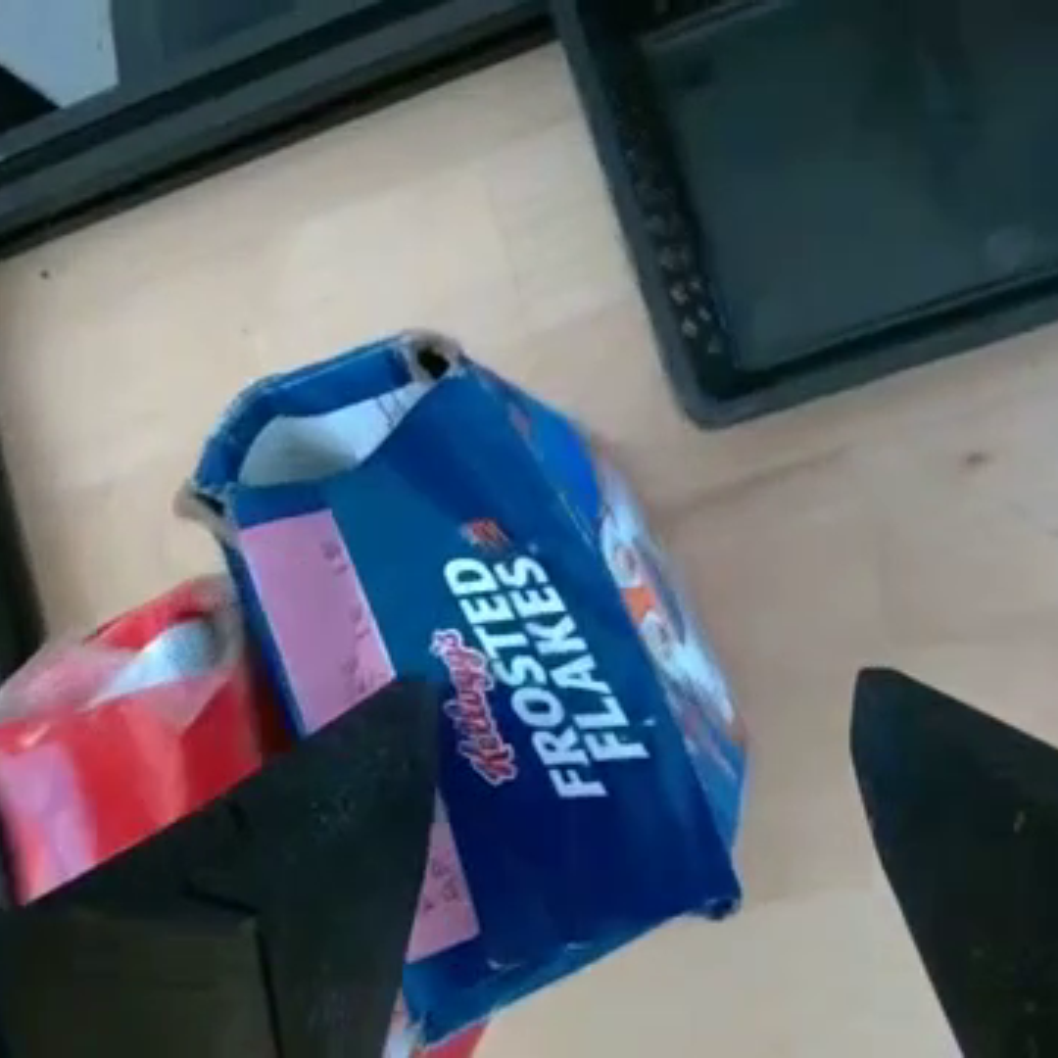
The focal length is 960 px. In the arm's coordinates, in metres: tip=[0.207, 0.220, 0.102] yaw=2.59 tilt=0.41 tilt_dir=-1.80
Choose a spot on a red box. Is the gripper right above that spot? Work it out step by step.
Red box: at (89, 736)
Spot straight below the gripper: (639, 704)
Error right in the picture ≈ -0.065 m
Error up in the picture ≈ -0.003 m
Picture right, in the arm's axes = (cos(yaw), sin(yaw)) = (cos(2.59), sin(2.59)) = (-0.852, 0.524)
Picture up, in the arm's axes = (-sin(yaw), cos(yaw)) = (-0.524, -0.852)
Move = error right × picture right + error up × picture up = -0.065 × (-0.852, 0.524) + (-0.003) × (-0.524, -0.852) = (0.057, -0.032) m
Target = tip + move = (0.207, 0.220) + (0.057, -0.032) = (0.264, 0.188) m
Length of the move = √(0.057² + (-0.032)²) = 0.065 m
Lined up (within 0.02 m)? 0.065 ≥ 0.02, so no
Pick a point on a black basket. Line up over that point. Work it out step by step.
Black basket: at (983, 148)
Spot straight below the gripper: (639, 704)
Error right in the picture ≈ 0.070 m
Error up in the picture ≈ 0.106 m
Picture right, in the arm's axes = (cos(yaw), sin(yaw)) = (cos(2.59), sin(2.59)) = (-0.852, 0.524)
Picture up, in the arm's axes = (-sin(yaw), cos(yaw)) = (-0.524, -0.852)
Move = error right × picture right + error up × picture up = 0.070 × (-0.852, 0.524) + 0.106 × (-0.524, -0.852) = (-0.115, -0.054) m
Target = tip + move = (0.207, 0.220) + (-0.115, -0.054) = (0.092, 0.166) m
Length of the move = √((-0.115)² + (-0.054)²) = 0.127 m
Lined up already (within 0.02 m)? 0.127 ≥ 0.02, so no
